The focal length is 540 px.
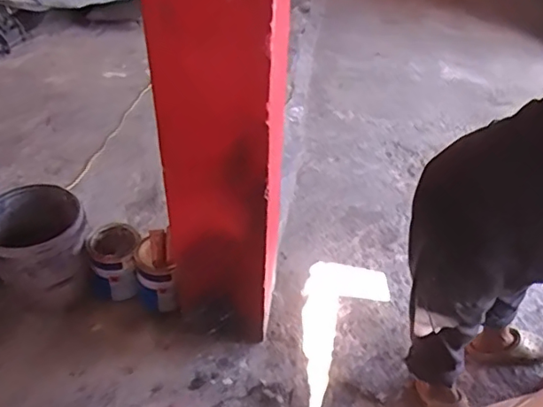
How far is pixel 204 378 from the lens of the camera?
157.9cm

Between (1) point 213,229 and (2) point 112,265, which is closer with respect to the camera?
(1) point 213,229

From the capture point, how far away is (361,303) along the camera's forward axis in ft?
6.014

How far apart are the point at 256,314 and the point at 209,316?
14.8 cm

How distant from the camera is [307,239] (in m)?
2.050

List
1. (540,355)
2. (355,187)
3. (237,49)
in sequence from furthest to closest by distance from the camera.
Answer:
(355,187) → (540,355) → (237,49)

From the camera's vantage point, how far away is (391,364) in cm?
167.5

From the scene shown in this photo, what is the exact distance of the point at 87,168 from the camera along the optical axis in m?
2.235

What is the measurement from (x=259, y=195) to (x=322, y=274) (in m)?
0.654

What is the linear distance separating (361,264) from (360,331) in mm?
300

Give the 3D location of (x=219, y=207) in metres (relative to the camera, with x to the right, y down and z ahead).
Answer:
(-0.135, 0.010, 1.411)

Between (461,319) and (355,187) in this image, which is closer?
(461,319)

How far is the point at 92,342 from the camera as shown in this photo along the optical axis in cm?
162.0

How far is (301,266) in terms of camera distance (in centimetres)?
194.9

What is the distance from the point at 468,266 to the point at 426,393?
24.74 inches

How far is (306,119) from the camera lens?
268.5cm

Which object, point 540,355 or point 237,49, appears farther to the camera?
point 540,355

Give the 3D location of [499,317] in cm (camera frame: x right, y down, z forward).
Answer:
(62.9, 31.4, 147.5)

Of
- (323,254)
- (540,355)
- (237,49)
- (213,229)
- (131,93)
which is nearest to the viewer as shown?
(237,49)

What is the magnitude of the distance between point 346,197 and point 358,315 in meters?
0.595

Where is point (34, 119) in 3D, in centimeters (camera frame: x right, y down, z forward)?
(-102.2, -36.2, 239.8)

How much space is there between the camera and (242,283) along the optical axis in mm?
1574

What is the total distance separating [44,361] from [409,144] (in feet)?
5.996
